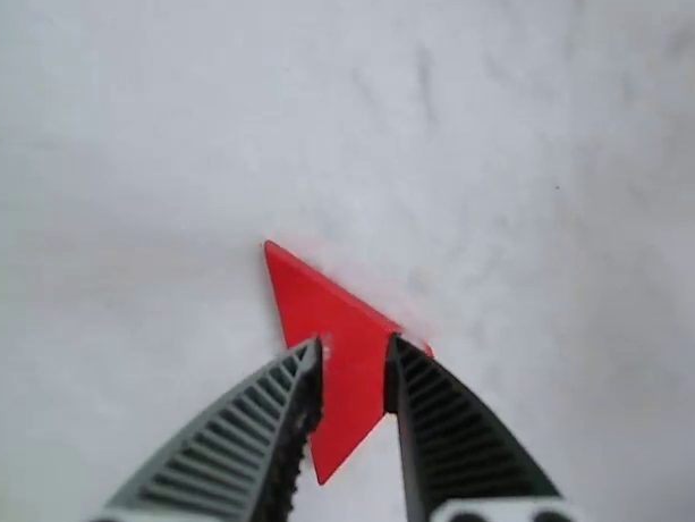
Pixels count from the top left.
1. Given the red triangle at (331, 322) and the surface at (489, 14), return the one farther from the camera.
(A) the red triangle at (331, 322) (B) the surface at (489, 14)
A
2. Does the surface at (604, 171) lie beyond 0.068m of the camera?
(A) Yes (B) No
A
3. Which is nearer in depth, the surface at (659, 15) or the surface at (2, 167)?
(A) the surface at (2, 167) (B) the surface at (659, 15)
B
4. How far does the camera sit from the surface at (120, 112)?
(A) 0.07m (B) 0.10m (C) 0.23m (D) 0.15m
D
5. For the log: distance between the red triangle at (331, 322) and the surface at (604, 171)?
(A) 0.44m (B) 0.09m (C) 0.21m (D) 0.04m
B
